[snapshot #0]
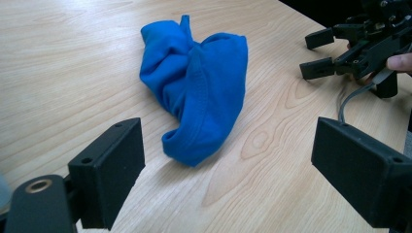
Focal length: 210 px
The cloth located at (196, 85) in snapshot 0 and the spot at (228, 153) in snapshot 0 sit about 2.9 in from each other.
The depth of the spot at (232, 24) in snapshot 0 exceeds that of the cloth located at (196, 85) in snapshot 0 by 7.6 in.
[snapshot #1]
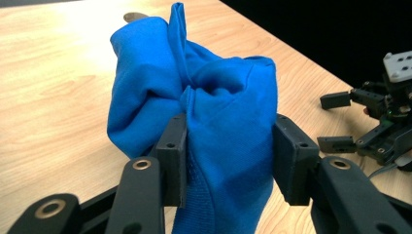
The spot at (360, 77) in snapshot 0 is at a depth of 9.6 in.
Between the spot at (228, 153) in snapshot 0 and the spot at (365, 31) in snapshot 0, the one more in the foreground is the spot at (228, 153) in snapshot 0.
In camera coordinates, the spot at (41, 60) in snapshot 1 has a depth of 10.2 in.
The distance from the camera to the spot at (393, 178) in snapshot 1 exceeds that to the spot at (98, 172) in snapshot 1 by 3.7 in.
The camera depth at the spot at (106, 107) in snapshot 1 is 9.5 in.
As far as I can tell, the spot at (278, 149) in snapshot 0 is 8.3 in from the camera.
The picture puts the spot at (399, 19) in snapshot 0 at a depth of 9.4 in.
